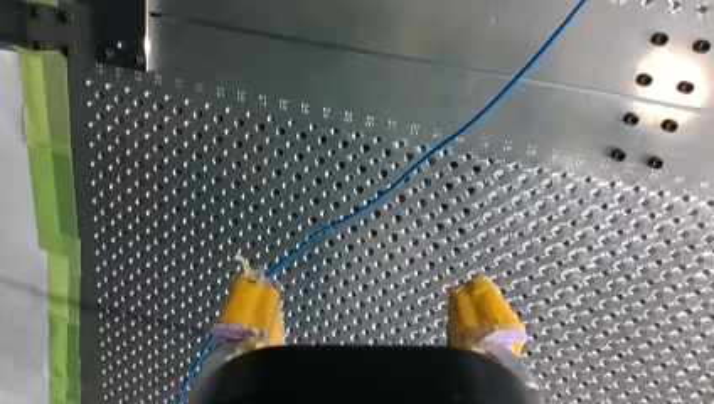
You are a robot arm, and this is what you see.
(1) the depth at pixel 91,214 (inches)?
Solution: 21 inches.
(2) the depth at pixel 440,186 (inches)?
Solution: 18 inches.
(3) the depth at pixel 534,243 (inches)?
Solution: 18 inches.
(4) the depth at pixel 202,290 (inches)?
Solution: 21 inches.
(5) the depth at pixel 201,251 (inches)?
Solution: 21 inches.
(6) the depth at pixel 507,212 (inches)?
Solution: 18 inches.
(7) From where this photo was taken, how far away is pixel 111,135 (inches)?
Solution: 20 inches.
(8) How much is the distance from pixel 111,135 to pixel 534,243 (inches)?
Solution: 16 inches.
